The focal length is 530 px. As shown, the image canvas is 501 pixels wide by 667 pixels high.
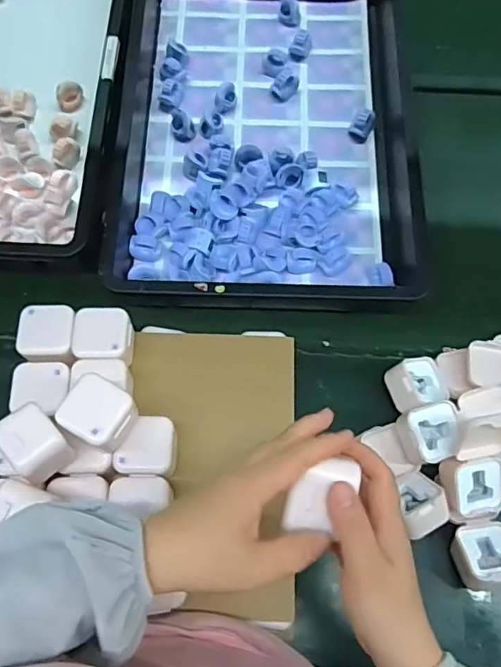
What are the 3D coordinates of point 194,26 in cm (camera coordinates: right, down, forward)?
(-8.4, -45.6, 81.7)

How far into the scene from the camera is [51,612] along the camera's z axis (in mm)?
271

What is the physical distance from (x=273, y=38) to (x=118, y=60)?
248 mm

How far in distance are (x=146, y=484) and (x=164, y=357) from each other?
14.0 centimetres

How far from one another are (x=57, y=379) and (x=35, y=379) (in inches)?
0.80

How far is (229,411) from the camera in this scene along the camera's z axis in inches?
20.28

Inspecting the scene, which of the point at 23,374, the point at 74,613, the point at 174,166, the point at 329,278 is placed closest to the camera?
the point at 74,613

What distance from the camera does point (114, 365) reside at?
51.0cm

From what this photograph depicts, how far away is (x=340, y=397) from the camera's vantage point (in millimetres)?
593

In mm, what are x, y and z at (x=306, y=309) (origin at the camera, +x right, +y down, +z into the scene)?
(67, -29, 642)

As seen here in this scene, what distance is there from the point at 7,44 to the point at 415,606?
3.066 feet

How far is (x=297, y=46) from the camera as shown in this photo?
79.2cm

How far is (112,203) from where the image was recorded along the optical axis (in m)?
0.615

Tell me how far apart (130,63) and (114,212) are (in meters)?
0.222

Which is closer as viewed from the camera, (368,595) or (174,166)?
(368,595)

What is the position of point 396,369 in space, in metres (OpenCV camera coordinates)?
(0.156, 0.039, 0.567)

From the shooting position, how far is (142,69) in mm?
764

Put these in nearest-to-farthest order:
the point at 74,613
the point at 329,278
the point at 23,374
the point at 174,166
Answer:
the point at 74,613, the point at 23,374, the point at 329,278, the point at 174,166

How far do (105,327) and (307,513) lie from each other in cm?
29.3

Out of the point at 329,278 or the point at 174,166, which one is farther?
the point at 174,166

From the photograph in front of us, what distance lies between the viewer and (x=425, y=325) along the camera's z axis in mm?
635

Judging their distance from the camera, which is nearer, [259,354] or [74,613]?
[74,613]

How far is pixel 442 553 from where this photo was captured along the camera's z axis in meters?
0.529
